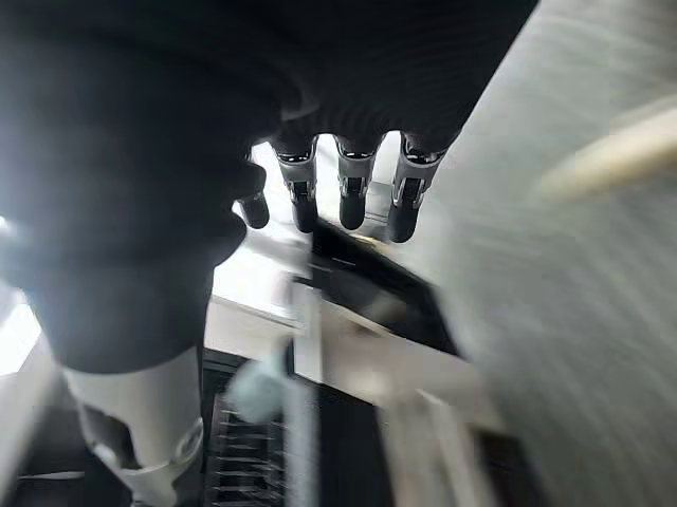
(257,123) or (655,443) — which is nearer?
(257,123)

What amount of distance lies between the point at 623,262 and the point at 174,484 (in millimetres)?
779

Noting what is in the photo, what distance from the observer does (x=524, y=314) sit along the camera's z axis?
70.4 cm

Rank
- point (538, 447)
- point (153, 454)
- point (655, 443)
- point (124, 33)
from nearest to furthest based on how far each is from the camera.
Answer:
point (124, 33) → point (153, 454) → point (655, 443) → point (538, 447)

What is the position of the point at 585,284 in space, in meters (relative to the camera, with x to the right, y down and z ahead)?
(0.499, 0.028, 0.635)

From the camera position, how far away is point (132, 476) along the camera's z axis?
0.081m

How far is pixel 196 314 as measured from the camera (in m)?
0.065

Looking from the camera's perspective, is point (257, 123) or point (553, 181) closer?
point (257, 123)

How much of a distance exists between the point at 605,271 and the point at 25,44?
2.640ft

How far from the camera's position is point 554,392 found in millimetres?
606

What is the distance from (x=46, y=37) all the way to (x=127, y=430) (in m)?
0.069

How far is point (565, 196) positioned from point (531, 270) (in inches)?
7.15

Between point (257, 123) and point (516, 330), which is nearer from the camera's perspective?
point (257, 123)

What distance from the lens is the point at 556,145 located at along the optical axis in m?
0.808

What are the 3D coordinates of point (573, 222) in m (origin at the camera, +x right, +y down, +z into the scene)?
(0.525, -0.099, 0.699)

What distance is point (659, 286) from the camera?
54.7 cm

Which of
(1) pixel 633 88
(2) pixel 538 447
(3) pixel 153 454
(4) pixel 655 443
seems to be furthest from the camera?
(1) pixel 633 88

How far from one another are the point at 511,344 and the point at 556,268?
18.2 centimetres

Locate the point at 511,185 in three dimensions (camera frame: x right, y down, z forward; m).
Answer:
(0.485, -0.216, 0.860)

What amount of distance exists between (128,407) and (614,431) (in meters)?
0.711

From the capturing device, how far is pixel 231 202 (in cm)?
6.2

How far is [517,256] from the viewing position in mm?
766

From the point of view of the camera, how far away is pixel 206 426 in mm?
415
